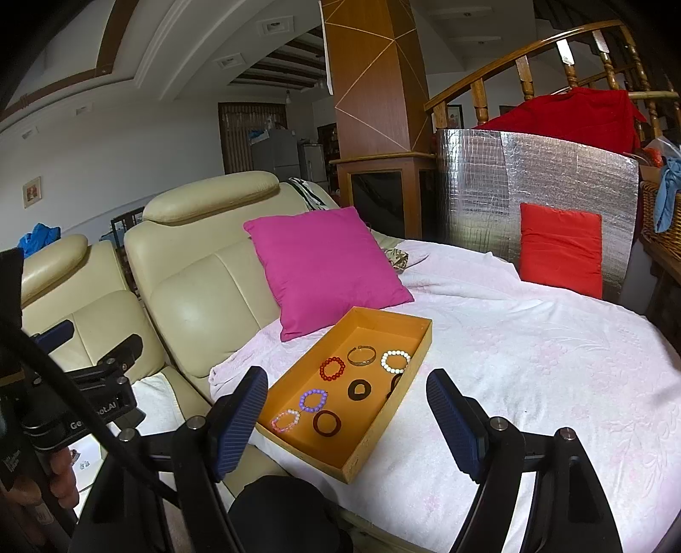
The silver foil panel seen at <532, 187> and the orange tray seen at <385, 326> differ in depth, and the closer of them is the orange tray.
Taking depth into account, the cream leather sofa seen at <192, 298> and the orange tray seen at <385, 326> are 0.505 meters apart.
From where the picture was taken, the cream leather sofa seen at <192, 298> is about 0.608 meters away.
The red cushion seen at <561, 249> has a depth from the camera of 0.765 meters.
From the viewpoint of this photo, the spot at pixel <425, 403> is 0.423 meters away.
Between the spot at pixel <441, 487> and the magenta cushion seen at <324, 264>, the one that lies farther from the camera is the magenta cushion seen at <324, 264>.
From the lens, the spot at pixel <434, 504> is about 0.267 meters away.
A string stretched from the spot at pixel <296, 87> to the red cushion seen at <561, 249> would measure 5.192 meters.
